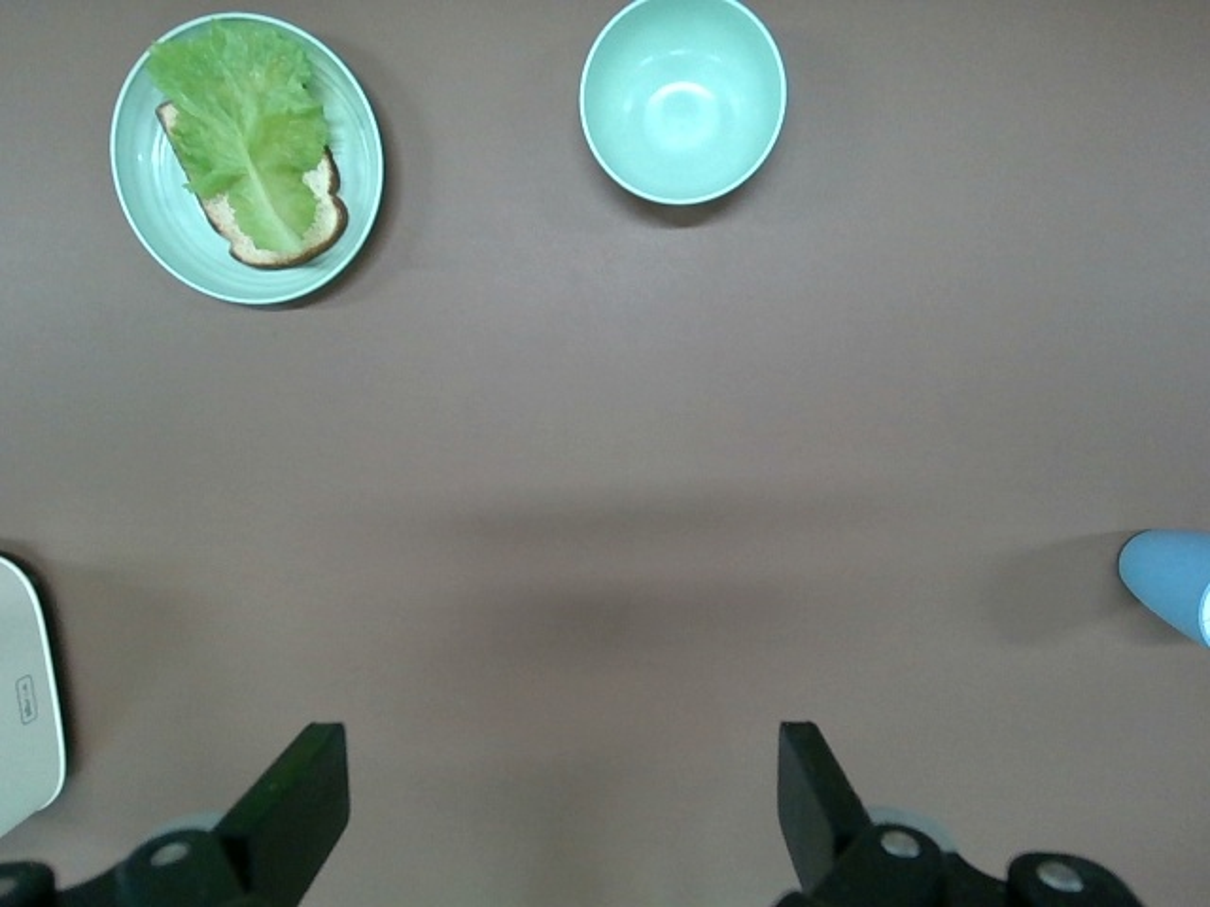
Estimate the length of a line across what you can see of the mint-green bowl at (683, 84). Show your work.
Real span ~ 13.6 cm
Opposite edges: (581, 102), (785, 102)
Span in pixels = 785 - 581 = 204 px
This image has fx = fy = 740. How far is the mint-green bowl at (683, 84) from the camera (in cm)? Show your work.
Distance = focal length * real span / span in pixels = 740 * 13.6 / 204 = 49.3 cm
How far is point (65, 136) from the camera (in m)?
0.551
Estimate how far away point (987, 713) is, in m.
0.593
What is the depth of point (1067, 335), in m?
0.543
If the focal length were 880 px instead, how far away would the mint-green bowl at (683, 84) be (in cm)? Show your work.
Distance = focal length * real span / span in pixels = 880 * 13.6 / 204 = 58.7 cm
